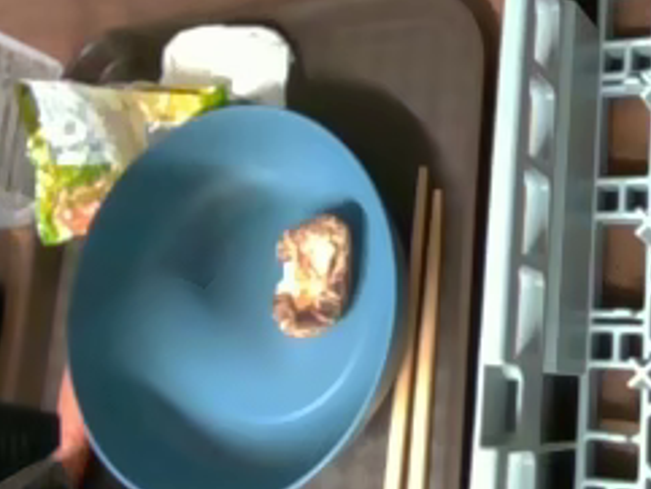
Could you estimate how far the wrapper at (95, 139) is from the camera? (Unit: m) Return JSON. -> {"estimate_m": 0.538}
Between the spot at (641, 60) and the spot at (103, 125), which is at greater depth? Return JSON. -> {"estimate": "spot at (103, 125)"}
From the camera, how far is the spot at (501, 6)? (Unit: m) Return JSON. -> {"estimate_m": 0.450}
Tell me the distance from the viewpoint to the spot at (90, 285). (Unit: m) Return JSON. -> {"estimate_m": 0.510}
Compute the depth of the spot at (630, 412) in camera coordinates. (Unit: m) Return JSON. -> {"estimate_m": 0.372}
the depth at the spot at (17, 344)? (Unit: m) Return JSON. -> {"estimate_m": 0.597}
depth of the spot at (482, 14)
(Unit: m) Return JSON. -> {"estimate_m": 0.455}
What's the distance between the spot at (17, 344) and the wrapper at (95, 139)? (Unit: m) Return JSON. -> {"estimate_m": 0.148}
